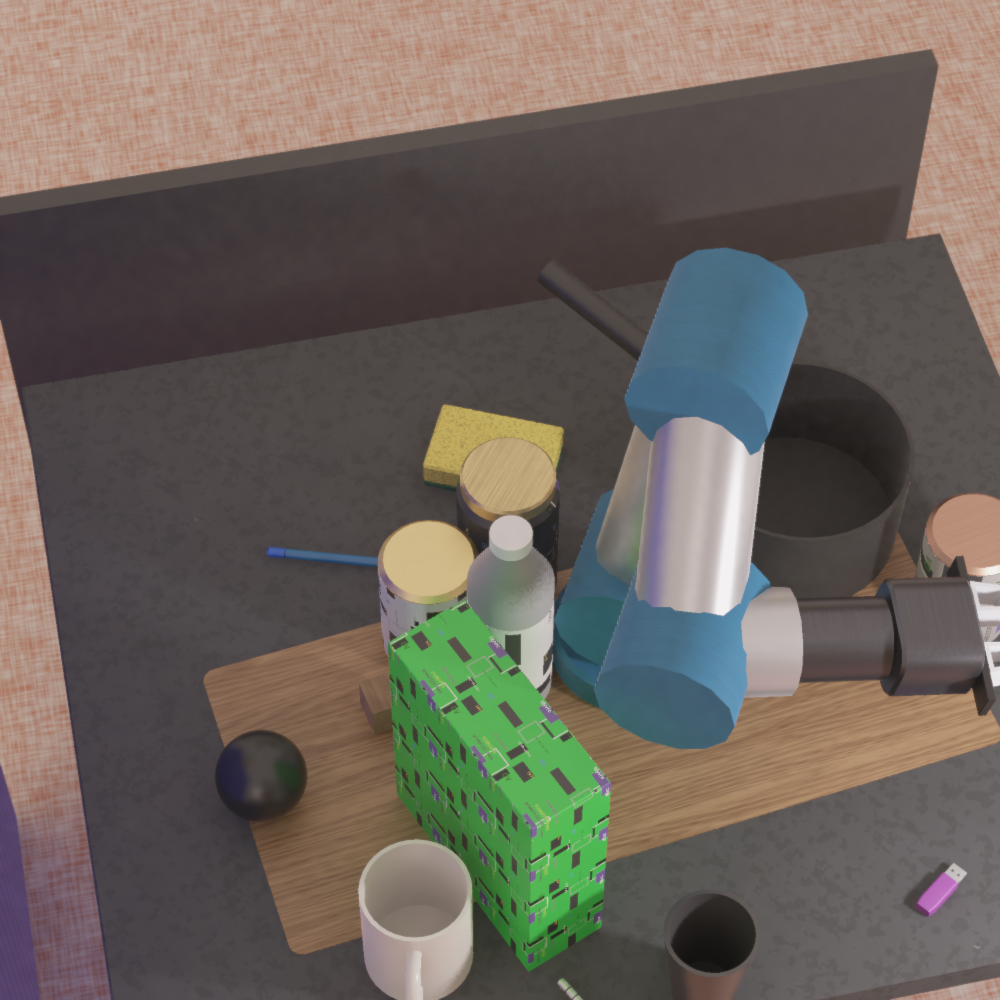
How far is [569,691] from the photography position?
6.664ft

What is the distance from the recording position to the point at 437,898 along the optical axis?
6.263 feet

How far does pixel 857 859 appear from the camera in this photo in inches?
76.76

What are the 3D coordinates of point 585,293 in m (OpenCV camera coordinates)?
(0.067, -0.161, 2.104)

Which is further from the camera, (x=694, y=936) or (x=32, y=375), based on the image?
(x=32, y=375)

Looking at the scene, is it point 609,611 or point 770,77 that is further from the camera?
point 770,77

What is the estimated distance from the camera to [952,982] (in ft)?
6.281

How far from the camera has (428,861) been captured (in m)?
1.867

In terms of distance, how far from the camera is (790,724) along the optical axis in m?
2.014

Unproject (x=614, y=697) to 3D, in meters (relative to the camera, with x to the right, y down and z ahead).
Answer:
(0.075, 0.129, 1.760)

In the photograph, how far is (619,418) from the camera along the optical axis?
2.183 meters

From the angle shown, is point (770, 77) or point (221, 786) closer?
point (221, 786)

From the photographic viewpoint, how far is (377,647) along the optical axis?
2054mm

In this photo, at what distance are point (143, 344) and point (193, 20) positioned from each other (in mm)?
1208

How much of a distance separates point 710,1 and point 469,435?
1469mm

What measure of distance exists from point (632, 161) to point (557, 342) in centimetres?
17.3

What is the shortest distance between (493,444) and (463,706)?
10.76 inches
